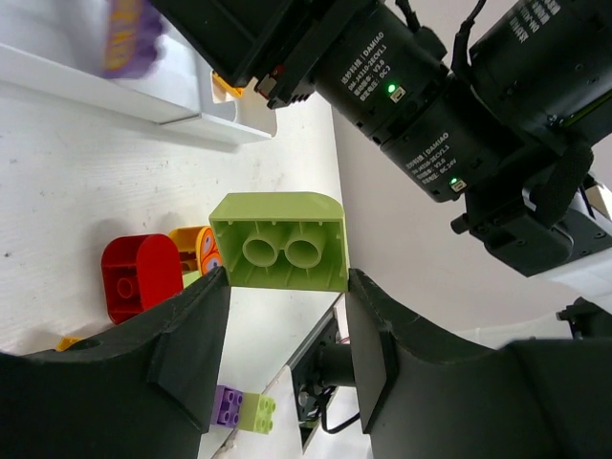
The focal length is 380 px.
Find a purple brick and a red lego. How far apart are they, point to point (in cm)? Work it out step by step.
Purple brick: at (228, 399), depth ≈ 32.1 cm
Red lego: at (141, 265), depth ≈ 22.9 cm
Offset in the image plane ≈ 12.8 cm
Depth offset = 32.1 - 22.9 = 9.2 cm
Straight-line distance = √(offset in the image plane² + depth offset²) = √(12.8² + 9.2²) = 15.8 cm
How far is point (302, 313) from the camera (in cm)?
54.1
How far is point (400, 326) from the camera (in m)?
0.088
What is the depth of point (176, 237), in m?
0.296
